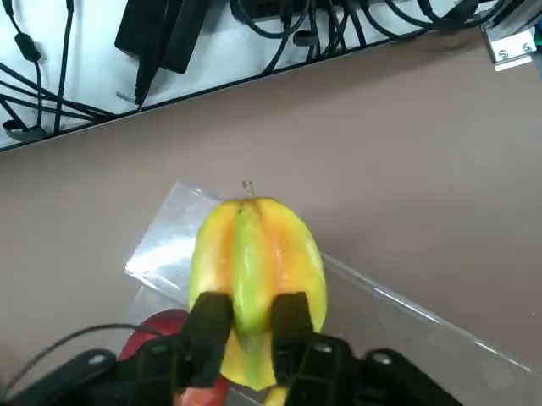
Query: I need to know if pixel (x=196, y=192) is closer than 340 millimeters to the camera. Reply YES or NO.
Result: YES
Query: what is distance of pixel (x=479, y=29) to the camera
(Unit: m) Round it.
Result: About 0.39 meters
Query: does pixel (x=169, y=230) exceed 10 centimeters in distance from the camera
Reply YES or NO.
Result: YES
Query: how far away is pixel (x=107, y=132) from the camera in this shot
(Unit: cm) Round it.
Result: About 38 centimeters
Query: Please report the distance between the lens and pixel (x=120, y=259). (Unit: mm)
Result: About 367 millimeters
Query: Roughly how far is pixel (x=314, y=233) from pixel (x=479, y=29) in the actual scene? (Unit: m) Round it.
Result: About 0.32 meters
